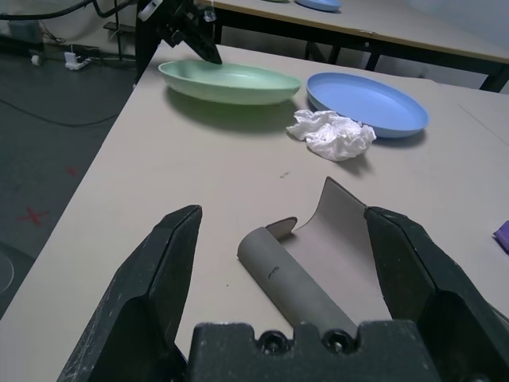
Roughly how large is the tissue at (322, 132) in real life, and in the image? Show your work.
Actual size ≈ 8.8 cm
Endpoints: (297, 122), (367, 150)
Apparent size = sqrt((367 - 297)^2 + (150 - 122)^2) = 75 px
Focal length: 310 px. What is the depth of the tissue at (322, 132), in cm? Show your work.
Distance = focal length * actual size / apparent size = 310 * 8.8 / 75 = 36.4 cm
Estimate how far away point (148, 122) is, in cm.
35.1
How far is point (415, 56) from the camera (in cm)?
113.1
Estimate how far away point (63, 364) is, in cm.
16.1
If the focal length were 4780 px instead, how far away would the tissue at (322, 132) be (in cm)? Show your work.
Distance = focal length * actual size / apparent size = 4780 * 8.8 / 75 = 560.9 cm
